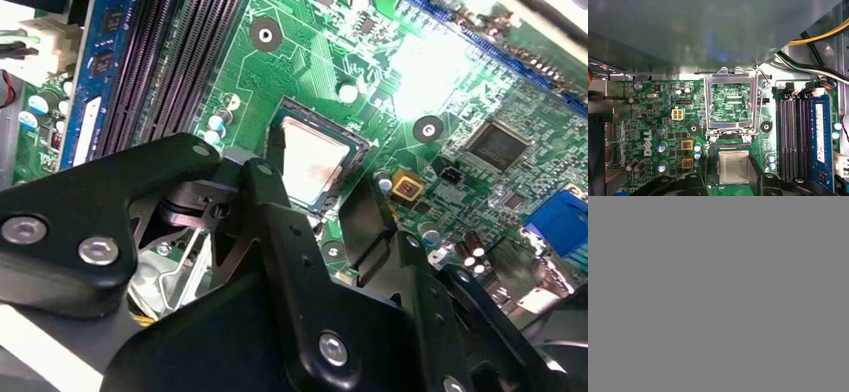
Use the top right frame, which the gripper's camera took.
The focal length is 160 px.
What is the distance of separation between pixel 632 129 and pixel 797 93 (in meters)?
0.17

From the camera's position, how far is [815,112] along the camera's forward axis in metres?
0.16

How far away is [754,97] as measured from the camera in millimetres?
149

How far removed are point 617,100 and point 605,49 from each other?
0.06 m

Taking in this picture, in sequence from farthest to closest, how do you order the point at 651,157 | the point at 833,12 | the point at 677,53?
the point at 833,12, the point at 651,157, the point at 677,53

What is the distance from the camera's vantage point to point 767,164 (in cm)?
16.5

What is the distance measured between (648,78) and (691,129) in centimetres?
7.0

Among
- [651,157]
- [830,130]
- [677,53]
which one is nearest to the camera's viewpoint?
[677,53]

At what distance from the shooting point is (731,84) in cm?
16.8

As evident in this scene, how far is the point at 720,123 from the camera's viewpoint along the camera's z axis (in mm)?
163

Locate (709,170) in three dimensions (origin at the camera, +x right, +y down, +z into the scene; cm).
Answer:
(-0.9, 6.4, 14.6)

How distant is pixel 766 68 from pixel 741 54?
0.08 meters

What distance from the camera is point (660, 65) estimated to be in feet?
0.45

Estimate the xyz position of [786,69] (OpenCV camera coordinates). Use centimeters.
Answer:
(7.5, -3.3, 17.8)

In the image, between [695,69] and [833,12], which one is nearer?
[695,69]

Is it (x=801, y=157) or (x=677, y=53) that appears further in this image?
(x=801, y=157)

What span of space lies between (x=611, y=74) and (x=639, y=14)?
136mm

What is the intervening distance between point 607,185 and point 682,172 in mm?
62

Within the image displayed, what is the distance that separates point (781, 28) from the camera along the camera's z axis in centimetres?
7.3

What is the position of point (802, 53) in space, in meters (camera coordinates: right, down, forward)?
(0.095, -0.053, 0.183)

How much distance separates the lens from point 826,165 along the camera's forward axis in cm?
14.2

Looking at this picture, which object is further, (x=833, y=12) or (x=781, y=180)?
(x=833, y=12)

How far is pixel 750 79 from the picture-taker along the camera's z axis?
144 millimetres
